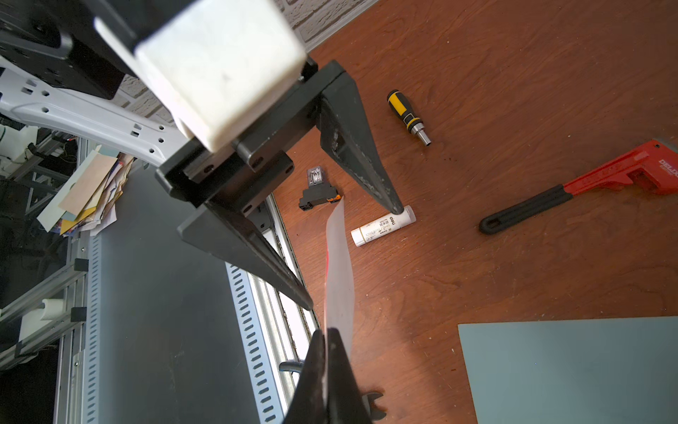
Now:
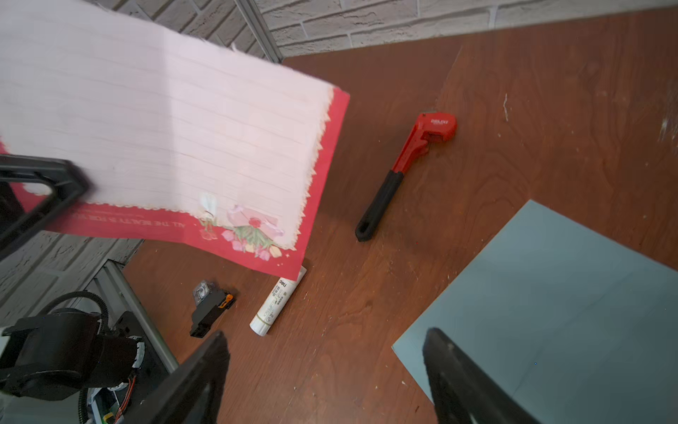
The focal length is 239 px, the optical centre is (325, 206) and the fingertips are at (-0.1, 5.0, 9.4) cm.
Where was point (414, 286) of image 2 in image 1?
[505, 299]
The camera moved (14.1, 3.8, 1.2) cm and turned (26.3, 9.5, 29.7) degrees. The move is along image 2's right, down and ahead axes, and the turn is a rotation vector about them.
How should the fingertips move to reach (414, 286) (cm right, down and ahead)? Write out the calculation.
Match in image 1: (505, 299)
Lens distortion: small
Without the rotation = (505, 299) rotated by (-26.3, -9.5, -29.7) degrees = (531, 316)
Parallax in x = 531 - 414 = 117 px
Pixels from centre = 531 - 325 = 206 px
Depth = (focal length · move right - pixels from centre · move ahead) / parallax = (239 · 14.1 - 206 · 1.2) / 117 = (3369.9 - 247.2) / 117 = 3122.7 / 117 = 26.7 cm
Right of the camera ≈ 10.0 cm
Down from the camera ≈ 8.4 cm
From the fingertips = (right, down, depth) - fingertips = (10.0, 8.4, 26.7) - (-0.1, 5.0, 9.4) = (10.1, 3.4, 17.3) cm
Between the fingers? no
